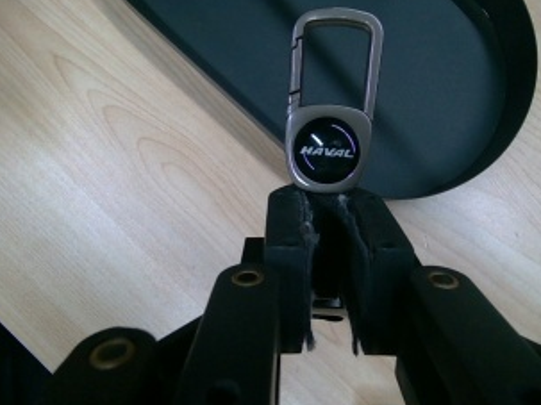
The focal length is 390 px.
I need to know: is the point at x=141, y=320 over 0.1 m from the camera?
yes
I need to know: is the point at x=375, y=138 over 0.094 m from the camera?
yes
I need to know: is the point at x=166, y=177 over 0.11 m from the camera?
yes
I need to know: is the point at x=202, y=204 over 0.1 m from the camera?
yes
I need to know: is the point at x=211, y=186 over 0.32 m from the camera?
no
